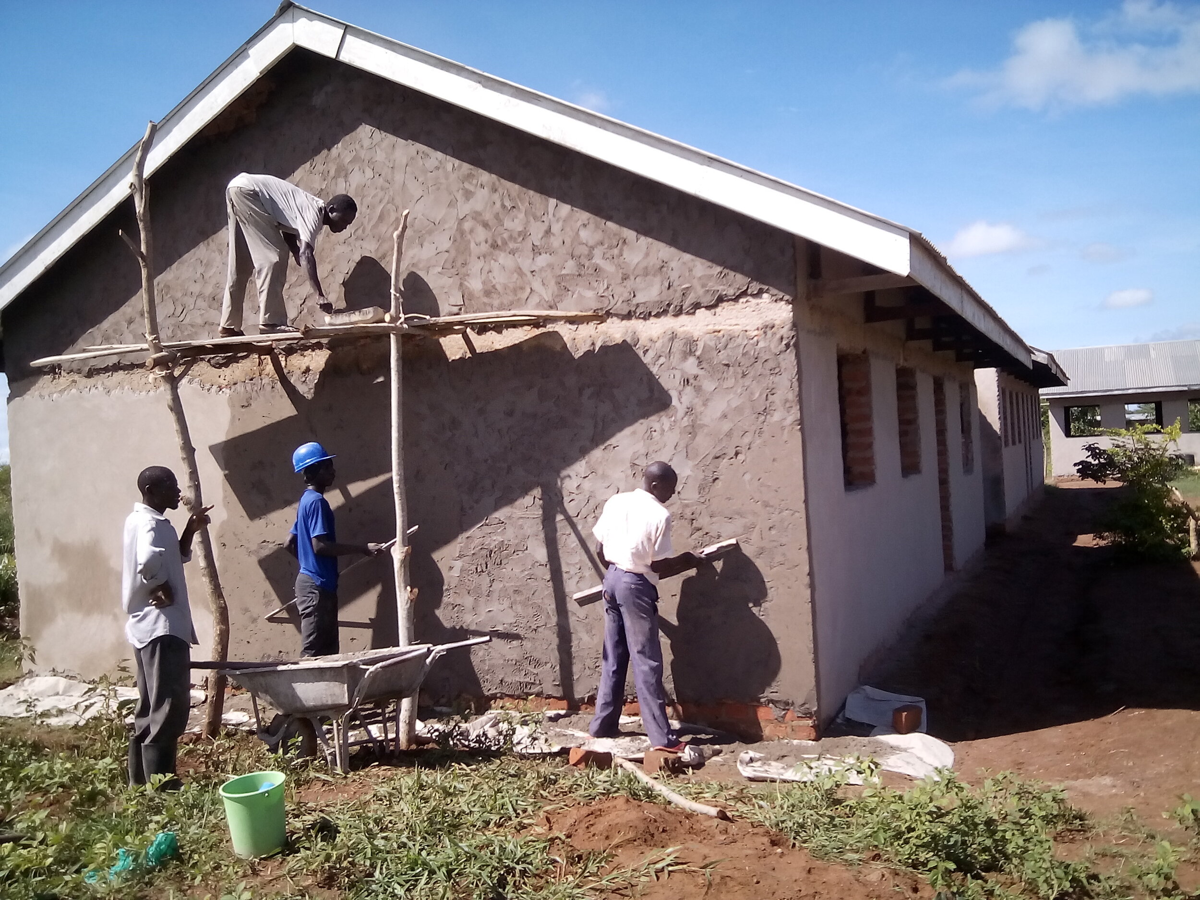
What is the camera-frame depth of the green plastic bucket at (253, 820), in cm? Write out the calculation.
Opposite edges: (254, 772), (254, 857)
Real span across the line of sight ≈ 36.1 cm
Span in pixels = 857 - 772 = 85 px
Focal length ≈ 950 px
Distance from the camera = focal length · real span / span in pixels = 950 · 36.1 / 85 = 403.5 cm
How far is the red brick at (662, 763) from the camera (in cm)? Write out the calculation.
Opposite edges: (643, 762), (681, 759)
Real span across the line of sight ≈ 20.7 cm
Span in pixels = √((681 - 643)² + (762 - 759)²) = 38 px
Distance from the camera = focal length · real span / span in pixels = 950 · 20.7 / 38 = 517.5 cm
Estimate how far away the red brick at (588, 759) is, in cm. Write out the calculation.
Opposite edges: (568, 756), (612, 763)
Real span across the line of sight ≈ 23.9 cm
Span in pixels = √((612 - 568)² + (763 - 756)²) = 45 px
Distance from the camera = focal length · real span / span in pixels = 950 · 23.9 / 45 = 504.6 cm
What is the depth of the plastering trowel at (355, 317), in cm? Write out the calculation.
Opposite edges: (324, 322), (386, 313)
Real span across the line of sight ≈ 39.8 cm
Span in pixels = √((386 - 324)² + (322 - 313)²) = 63 px
Distance from the camera = focal length · real span / span in pixels = 950 · 39.8 / 63 = 600.2 cm
